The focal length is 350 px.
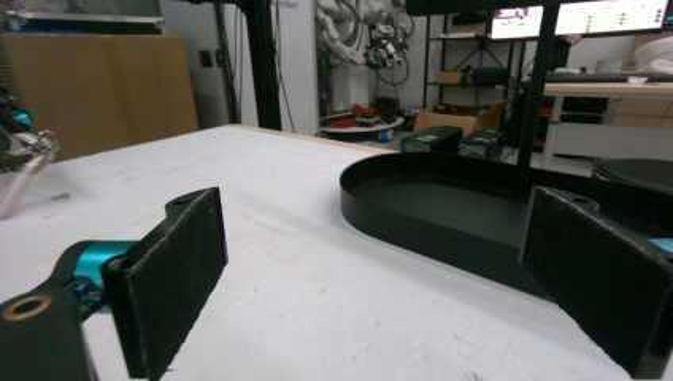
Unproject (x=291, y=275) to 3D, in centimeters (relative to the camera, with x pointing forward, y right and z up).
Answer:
(24.2, -3.2, -6.0)

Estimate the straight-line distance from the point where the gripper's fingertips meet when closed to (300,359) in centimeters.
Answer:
10.5

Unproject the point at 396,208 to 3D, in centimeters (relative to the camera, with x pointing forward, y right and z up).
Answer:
(32.8, 5.6, -1.8)

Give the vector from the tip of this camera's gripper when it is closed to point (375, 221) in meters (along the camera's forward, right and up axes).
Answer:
(0.162, 0.022, -0.019)

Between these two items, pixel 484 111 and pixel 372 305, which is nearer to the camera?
pixel 372 305

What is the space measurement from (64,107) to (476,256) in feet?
6.68

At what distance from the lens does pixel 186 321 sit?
2.90 inches

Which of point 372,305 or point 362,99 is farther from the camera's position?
point 362,99

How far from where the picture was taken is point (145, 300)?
0.193 feet

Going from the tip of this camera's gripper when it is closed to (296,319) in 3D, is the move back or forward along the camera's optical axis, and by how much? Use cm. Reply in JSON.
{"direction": "forward", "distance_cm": 8.9}

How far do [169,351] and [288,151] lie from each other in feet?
1.56

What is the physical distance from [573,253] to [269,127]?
63.05 inches

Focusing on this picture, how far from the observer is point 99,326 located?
0.20 m

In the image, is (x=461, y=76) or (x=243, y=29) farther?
(x=461, y=76)

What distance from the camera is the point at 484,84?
283.0 centimetres

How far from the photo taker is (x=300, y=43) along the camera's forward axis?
2.50 m

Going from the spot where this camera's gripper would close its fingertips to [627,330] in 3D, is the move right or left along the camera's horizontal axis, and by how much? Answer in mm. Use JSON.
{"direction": "right", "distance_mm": 45}

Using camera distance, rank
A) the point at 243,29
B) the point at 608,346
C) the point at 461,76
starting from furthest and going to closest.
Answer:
1. the point at 461,76
2. the point at 243,29
3. the point at 608,346

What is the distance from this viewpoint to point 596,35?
52.19 inches

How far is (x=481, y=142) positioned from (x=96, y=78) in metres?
1.93

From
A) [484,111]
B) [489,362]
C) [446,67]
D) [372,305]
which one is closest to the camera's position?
[489,362]

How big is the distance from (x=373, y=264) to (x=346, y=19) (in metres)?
3.16

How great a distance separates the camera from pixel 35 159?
366 mm

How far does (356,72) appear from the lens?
3.33 m

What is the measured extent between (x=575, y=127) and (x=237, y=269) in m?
1.81

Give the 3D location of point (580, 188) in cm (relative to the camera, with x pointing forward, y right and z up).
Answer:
(30.5, 21.7, 0.1)

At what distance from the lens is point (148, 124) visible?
75.12 inches
